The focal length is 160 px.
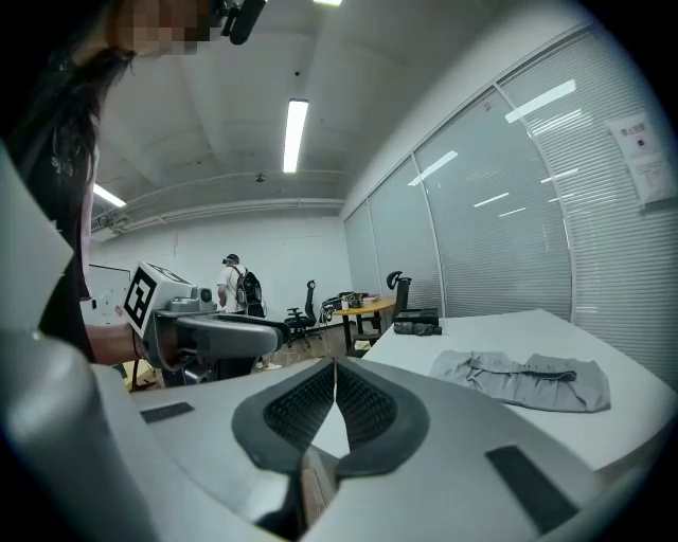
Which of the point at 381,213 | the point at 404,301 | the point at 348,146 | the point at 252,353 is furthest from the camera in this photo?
the point at 348,146

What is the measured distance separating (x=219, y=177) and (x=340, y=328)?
145.70 inches

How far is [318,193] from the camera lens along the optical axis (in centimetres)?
315.8

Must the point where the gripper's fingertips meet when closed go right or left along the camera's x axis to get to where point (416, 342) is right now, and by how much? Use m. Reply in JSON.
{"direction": "right", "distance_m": 0.374}

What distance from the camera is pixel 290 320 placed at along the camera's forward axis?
8.724 ft

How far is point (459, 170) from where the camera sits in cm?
101.5

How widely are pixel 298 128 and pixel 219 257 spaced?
2.574 m

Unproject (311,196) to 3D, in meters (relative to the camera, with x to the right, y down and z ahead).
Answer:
(-0.571, -1.641, 3.116)

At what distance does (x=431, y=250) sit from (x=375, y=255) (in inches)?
39.68

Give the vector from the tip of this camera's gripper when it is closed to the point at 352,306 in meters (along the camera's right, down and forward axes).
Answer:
(0.152, 0.303, 1.671)

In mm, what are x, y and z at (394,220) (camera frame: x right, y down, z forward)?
(691, -680, 1889)

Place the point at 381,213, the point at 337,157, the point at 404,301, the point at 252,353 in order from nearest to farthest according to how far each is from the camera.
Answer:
the point at 252,353 → the point at 404,301 → the point at 381,213 → the point at 337,157

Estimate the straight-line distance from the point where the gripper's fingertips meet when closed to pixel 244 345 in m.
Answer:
0.076

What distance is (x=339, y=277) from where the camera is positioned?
3282 millimetres

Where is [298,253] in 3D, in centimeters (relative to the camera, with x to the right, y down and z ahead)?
(-81.3, -42.3, 308.8)

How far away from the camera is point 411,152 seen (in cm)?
139.8

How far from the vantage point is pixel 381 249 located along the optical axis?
87.46 inches

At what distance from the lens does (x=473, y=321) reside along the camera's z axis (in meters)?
0.748

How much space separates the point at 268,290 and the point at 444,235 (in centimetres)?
287.1

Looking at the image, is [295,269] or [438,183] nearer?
[438,183]

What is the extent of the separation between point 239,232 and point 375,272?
2652 millimetres

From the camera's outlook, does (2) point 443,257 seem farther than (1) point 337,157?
No

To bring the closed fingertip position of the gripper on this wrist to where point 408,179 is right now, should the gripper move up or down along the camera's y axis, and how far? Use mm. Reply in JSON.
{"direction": "up", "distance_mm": 1123}

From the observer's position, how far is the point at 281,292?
2.943 m

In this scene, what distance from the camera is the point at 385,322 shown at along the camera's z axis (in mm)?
2167

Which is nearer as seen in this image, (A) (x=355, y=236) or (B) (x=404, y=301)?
(B) (x=404, y=301)

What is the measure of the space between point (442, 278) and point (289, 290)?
99.86 inches
